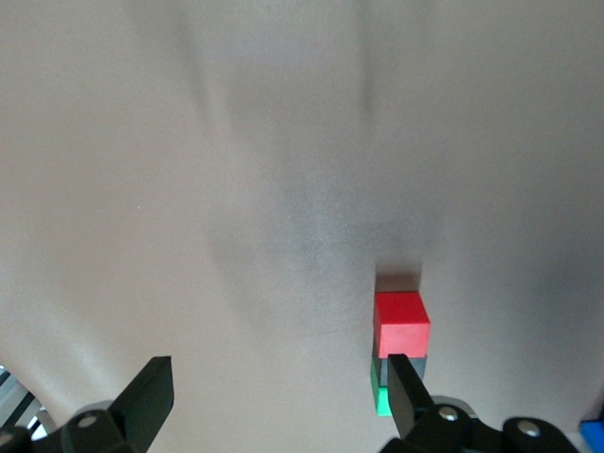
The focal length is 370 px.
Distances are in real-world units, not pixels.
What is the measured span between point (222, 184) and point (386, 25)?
138 mm

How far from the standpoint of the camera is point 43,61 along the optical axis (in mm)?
210

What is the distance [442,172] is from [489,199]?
1.62 inches

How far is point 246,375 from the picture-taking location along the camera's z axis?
0.34 metres

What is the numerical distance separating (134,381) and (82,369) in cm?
27.1

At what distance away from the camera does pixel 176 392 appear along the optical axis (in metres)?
0.35

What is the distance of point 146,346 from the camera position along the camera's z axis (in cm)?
32.3

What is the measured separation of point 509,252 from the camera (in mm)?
270

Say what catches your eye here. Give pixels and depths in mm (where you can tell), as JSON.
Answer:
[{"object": "black cube", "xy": [416, 363]}, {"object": "red cube", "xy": [402, 324], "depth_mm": 257}, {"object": "green cube", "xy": [380, 396]}]

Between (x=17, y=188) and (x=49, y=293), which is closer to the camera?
(x=17, y=188)

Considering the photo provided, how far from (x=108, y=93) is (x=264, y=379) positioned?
0.881ft

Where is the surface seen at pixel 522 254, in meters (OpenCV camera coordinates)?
(0.163, 0.020, 0.271)

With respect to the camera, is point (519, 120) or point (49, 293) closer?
point (519, 120)

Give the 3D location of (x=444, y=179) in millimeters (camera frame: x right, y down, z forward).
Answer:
(93, -32, 243)

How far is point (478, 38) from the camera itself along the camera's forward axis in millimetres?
201

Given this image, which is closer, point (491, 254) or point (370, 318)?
point (491, 254)

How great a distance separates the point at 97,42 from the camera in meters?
0.20

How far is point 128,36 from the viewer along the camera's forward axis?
0.20 m
